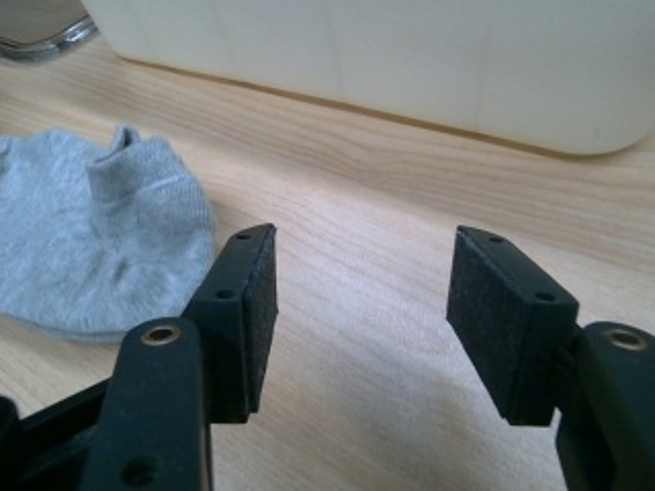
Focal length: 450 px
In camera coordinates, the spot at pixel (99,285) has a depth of fourteen centimetres.
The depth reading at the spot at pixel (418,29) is fifteen centimetres.
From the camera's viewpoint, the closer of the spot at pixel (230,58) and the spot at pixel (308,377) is the spot at pixel (308,377).
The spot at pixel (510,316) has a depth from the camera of seven centimetres.
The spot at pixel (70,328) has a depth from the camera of fourteen centimetres.
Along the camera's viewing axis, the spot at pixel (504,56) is fourteen centimetres out.
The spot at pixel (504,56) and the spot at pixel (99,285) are fifteen centimetres apart.
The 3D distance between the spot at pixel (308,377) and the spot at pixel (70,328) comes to seven centimetres.
